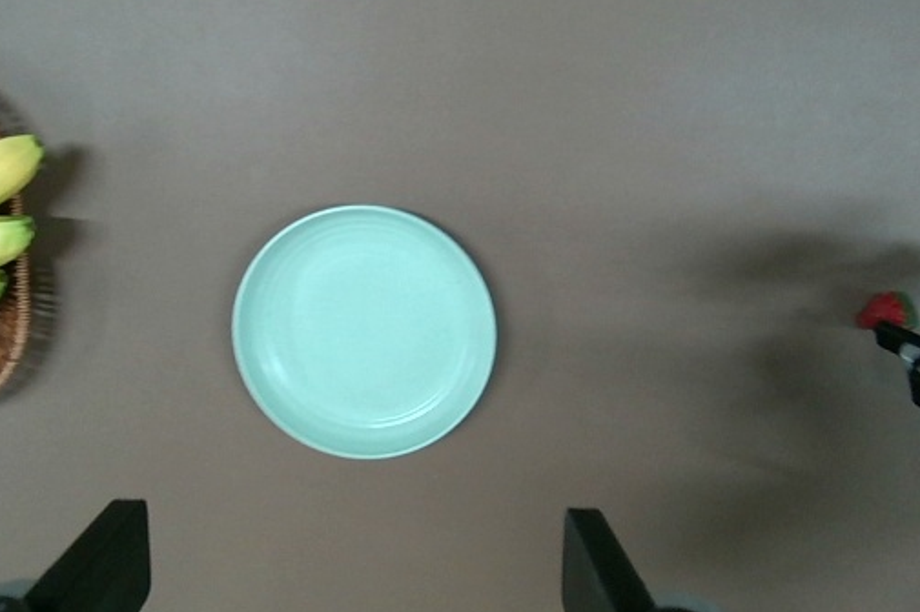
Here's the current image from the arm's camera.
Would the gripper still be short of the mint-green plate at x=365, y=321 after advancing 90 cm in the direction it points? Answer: No
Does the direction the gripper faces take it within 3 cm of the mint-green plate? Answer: Yes
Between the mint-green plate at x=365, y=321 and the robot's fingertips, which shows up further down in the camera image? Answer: The robot's fingertips
